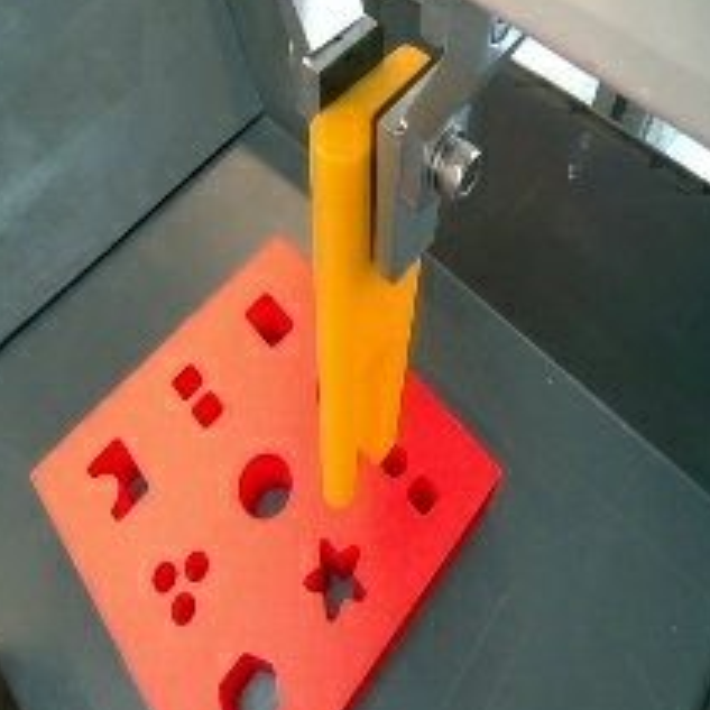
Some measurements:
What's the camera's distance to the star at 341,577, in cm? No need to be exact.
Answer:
36cm.
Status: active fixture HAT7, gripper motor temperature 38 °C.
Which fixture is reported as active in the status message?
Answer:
The active fixture is reported as HAT7.
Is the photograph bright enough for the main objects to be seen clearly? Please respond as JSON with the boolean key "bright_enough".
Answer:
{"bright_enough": true}
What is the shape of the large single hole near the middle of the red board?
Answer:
The large hole near the middle of the board is round.
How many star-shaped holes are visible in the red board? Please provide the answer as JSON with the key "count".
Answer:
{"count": 1}
